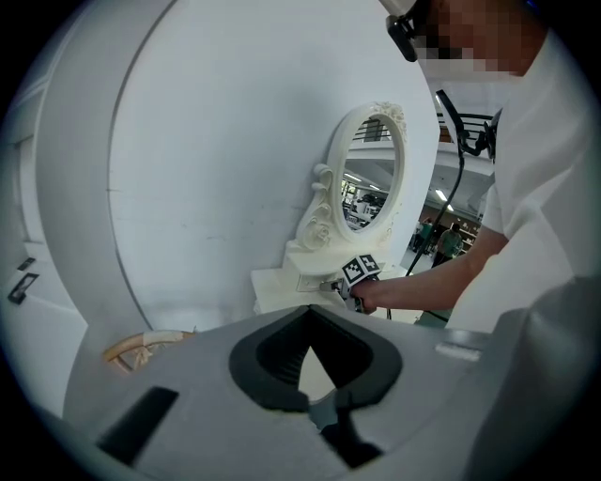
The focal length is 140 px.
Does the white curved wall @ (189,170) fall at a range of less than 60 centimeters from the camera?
yes

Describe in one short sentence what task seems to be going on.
A person seems to be using a hand-held device with a marker cube at a white vanity.

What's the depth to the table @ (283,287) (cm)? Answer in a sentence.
Seen from the camera, the table @ (283,287) lies at a depth of 49.8 centimeters.

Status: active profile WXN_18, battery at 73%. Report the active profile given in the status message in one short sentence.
The active profile is WXN_18.

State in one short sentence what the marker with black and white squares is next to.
The black and white marker is next to the person's hand.

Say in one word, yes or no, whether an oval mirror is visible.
Yes

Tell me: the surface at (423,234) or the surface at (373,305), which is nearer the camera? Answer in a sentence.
Between the surface at (423,234) and the surface at (373,305), the one that comes first in depth is the surface at (373,305).

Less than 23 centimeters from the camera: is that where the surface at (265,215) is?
no

